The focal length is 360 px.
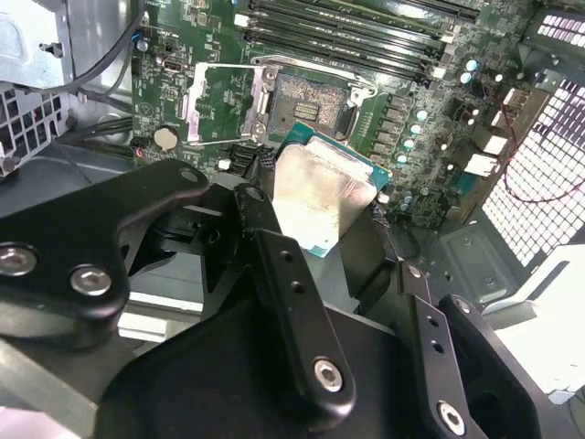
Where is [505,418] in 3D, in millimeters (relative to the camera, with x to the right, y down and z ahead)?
(50, 47, 84)

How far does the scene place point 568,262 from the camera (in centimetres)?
21.6

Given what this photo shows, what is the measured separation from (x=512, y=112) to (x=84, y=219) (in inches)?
12.35

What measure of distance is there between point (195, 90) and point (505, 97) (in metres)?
0.234

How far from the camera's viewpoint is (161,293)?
0.731ft

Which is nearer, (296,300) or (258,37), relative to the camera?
(296,300)

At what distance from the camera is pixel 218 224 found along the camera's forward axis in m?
0.107

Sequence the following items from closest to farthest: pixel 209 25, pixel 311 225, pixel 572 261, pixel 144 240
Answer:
1. pixel 144 240
2. pixel 311 225
3. pixel 572 261
4. pixel 209 25

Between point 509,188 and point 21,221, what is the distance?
308 millimetres

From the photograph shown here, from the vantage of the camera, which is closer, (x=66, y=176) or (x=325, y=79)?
(x=325, y=79)

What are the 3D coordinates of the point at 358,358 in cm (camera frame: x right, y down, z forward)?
(1.5, 3.0, 7.8)

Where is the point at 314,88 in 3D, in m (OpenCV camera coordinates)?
(0.019, -0.103, 0.287)

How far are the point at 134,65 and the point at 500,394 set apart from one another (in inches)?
12.08

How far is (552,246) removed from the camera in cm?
23.1

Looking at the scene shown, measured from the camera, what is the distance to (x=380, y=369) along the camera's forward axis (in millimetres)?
78

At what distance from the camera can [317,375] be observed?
6.1 centimetres

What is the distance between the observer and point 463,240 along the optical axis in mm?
298

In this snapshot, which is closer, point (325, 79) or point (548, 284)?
point (548, 284)

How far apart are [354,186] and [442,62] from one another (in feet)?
0.586

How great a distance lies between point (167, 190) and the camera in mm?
93

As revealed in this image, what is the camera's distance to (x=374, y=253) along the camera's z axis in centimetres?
13.2

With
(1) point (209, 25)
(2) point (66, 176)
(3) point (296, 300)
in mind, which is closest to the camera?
(3) point (296, 300)

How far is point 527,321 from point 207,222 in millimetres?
226
